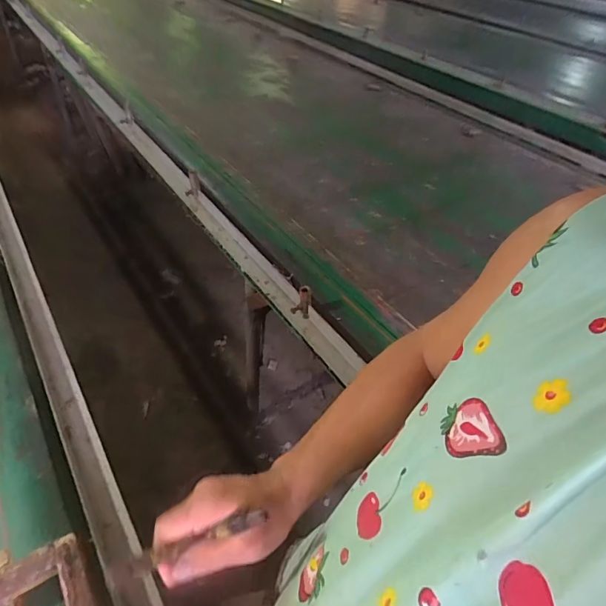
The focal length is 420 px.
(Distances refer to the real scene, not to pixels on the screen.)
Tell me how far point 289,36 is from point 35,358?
2453mm

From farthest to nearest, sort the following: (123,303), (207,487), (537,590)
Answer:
(123,303), (207,487), (537,590)

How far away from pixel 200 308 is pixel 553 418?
75.15 inches

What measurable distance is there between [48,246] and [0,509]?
1642 mm

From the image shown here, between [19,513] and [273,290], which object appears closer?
[19,513]

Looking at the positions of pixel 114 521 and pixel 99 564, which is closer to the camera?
pixel 99 564

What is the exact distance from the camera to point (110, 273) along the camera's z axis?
2.005 m

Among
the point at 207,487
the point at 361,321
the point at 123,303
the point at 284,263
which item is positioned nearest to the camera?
the point at 207,487

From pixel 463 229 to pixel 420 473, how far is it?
0.932 m

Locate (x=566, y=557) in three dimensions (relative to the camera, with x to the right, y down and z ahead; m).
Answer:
(0.123, 0.118, 0.194)

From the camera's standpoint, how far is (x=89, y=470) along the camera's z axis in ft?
1.852

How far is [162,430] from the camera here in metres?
1.627

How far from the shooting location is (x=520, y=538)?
0.209 m

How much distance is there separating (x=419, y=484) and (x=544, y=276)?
15.5 cm

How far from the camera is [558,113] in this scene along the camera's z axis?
79.59 inches

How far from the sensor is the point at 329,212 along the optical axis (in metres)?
1.073

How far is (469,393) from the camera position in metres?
0.272

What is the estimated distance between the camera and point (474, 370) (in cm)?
27.9

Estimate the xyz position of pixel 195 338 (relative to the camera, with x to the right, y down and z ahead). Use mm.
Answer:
(-491, 165, 1908)

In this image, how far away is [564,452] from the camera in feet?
0.661

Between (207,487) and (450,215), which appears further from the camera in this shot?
(450,215)

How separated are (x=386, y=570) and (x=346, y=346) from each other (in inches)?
17.83

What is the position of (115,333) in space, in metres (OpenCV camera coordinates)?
(-0.797, 0.131, 1.773)
